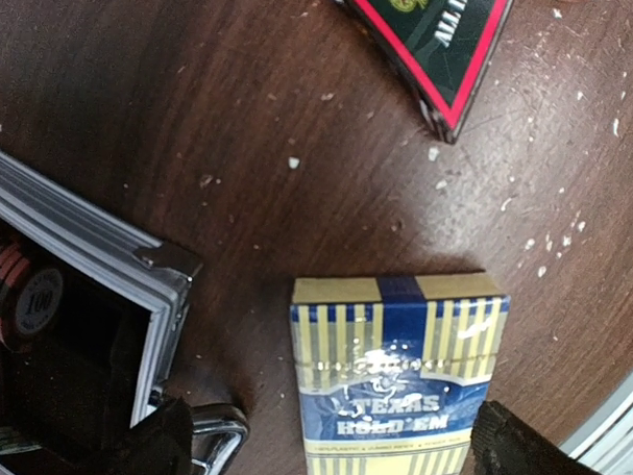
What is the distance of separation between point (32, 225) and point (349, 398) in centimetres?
10.9

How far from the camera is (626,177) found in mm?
97

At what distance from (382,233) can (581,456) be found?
208 mm

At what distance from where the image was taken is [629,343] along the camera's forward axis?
0.120m

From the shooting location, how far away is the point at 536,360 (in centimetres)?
12.3

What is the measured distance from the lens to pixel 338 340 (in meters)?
0.097

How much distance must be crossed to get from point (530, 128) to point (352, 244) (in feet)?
0.228

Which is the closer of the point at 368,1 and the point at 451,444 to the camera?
the point at 368,1

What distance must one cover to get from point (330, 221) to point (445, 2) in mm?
73

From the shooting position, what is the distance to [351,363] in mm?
99

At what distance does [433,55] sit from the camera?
3.20 inches

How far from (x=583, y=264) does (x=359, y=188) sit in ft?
0.307

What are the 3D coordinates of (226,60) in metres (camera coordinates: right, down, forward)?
(-0.027, -0.052, 0.092)

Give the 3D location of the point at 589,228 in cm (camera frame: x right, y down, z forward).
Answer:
(10.2, -0.4, 10.4)

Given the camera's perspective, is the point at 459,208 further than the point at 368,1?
Yes

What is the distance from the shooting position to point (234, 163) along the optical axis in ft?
0.336

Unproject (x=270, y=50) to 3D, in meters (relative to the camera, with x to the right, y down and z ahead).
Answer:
(-0.014, -0.054, 0.091)

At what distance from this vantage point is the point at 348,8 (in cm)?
8.3

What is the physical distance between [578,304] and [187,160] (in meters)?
0.155

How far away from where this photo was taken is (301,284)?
10.8 centimetres

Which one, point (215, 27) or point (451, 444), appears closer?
point (215, 27)
